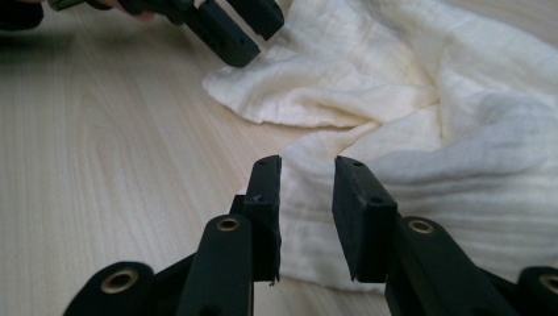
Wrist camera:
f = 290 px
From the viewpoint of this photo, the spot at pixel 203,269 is 0.055 m away.
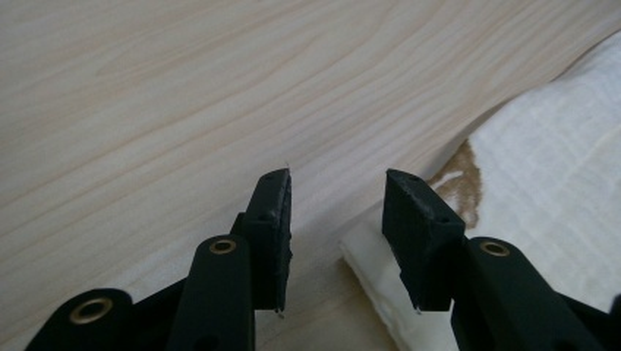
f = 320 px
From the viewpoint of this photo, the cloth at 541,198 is 0.132 m away.
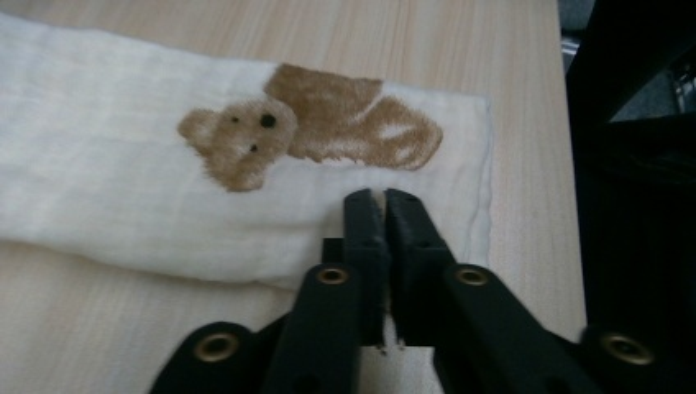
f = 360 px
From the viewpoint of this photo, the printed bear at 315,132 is 0.115 m away.
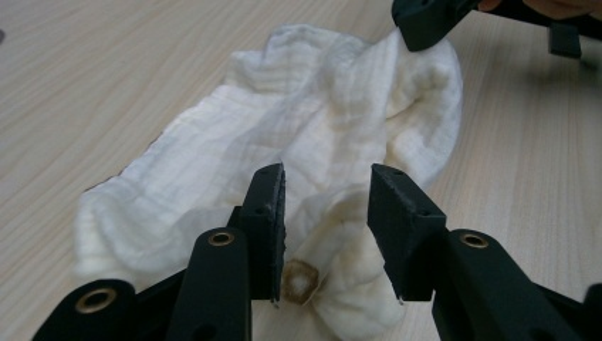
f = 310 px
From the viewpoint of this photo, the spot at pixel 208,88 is 0.220 m away.
